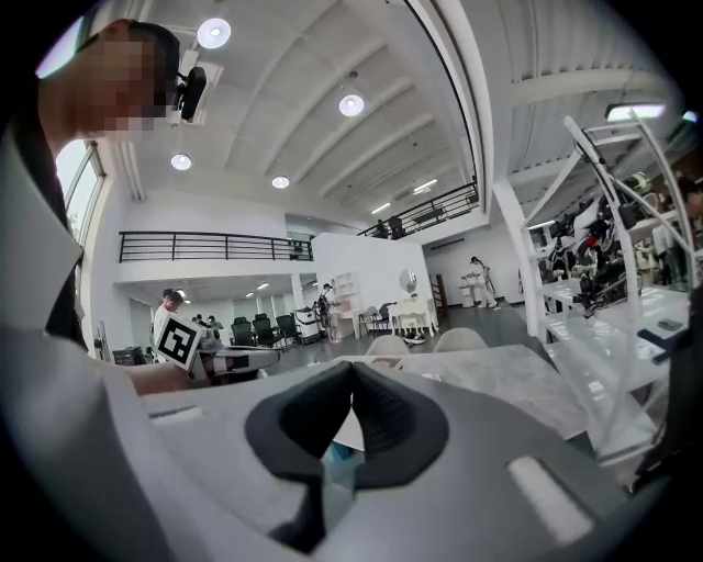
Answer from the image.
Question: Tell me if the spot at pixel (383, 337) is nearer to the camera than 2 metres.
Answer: yes

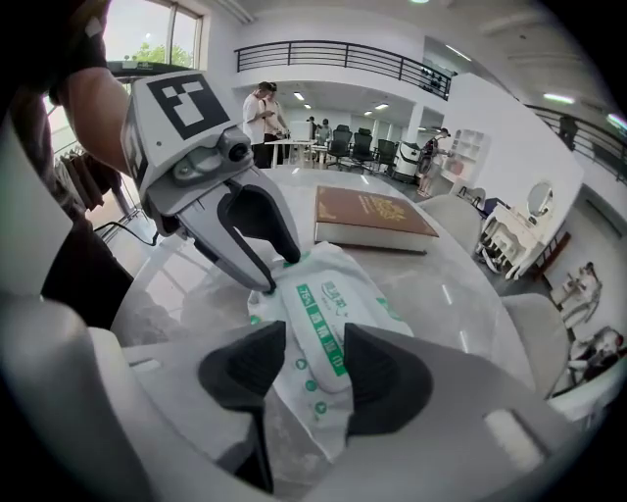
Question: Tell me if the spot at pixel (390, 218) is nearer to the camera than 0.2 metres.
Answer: no

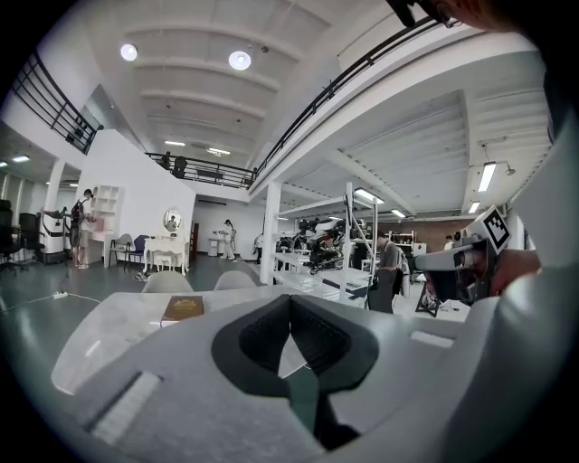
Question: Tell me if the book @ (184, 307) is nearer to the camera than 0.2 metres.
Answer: no

